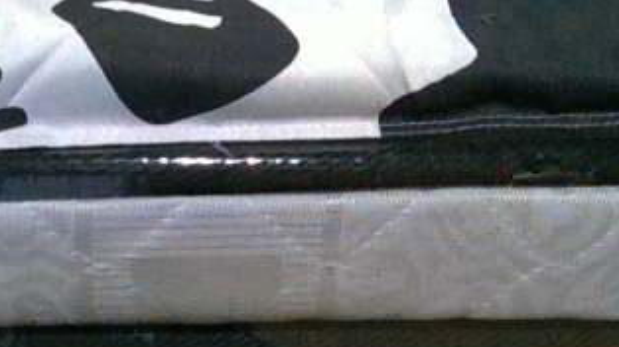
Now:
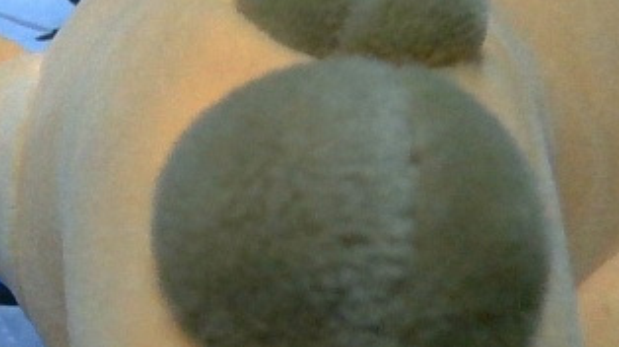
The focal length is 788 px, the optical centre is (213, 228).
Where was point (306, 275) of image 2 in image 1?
moved
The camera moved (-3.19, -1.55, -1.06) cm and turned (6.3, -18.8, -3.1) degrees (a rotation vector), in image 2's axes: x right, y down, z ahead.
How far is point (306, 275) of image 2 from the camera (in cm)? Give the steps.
Same point in image 1: it moved, so can't triangulate
Depth ≈ 5.3 cm
